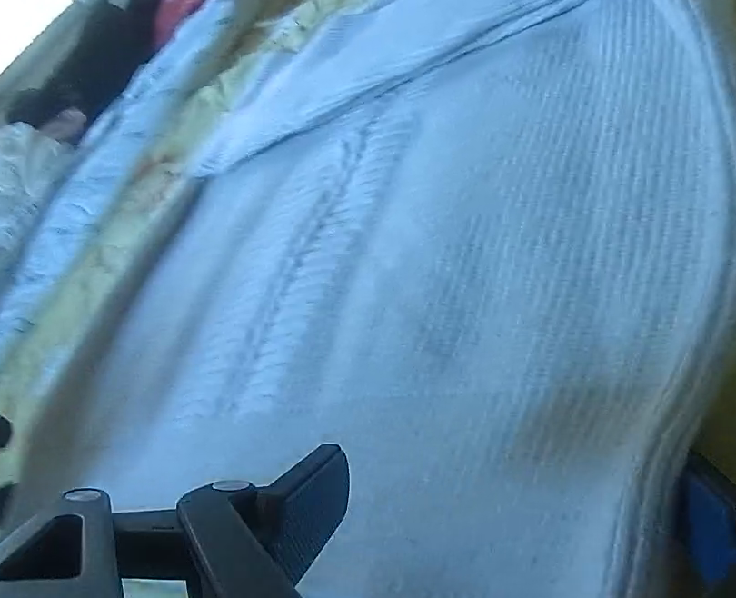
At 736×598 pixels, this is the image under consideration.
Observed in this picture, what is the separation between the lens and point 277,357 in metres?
0.293

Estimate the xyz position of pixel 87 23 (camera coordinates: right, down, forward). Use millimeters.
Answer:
(-630, -580, 1293)

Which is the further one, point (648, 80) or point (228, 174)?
point (228, 174)

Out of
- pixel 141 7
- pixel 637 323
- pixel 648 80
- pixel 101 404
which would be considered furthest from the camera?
pixel 141 7

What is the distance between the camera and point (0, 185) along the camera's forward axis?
1.011m

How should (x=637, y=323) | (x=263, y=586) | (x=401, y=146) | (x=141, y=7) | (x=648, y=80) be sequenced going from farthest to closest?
(x=141, y=7), (x=401, y=146), (x=648, y=80), (x=637, y=323), (x=263, y=586)

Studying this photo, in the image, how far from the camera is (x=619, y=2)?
298 mm

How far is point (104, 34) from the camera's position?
127.6cm

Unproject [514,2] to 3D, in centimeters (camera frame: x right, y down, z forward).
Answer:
(7.6, -16.5, 34.3)

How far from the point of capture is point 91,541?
0.079 metres

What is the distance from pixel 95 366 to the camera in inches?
17.83

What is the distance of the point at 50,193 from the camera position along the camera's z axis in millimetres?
847

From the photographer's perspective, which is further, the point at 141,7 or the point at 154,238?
the point at 141,7

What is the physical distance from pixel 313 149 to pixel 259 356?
0.182 m

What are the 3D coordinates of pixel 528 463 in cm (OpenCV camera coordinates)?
(4.0, 4.2, 16.4)

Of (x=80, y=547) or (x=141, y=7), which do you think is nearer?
(x=80, y=547)

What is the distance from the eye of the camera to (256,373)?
11.67 inches

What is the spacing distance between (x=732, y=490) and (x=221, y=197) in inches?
18.32

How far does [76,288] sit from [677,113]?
0.639 m

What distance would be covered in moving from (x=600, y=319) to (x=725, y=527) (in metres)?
0.100

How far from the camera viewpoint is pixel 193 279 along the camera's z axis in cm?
43.5

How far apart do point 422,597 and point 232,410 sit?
15.5cm

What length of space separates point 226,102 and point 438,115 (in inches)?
18.42
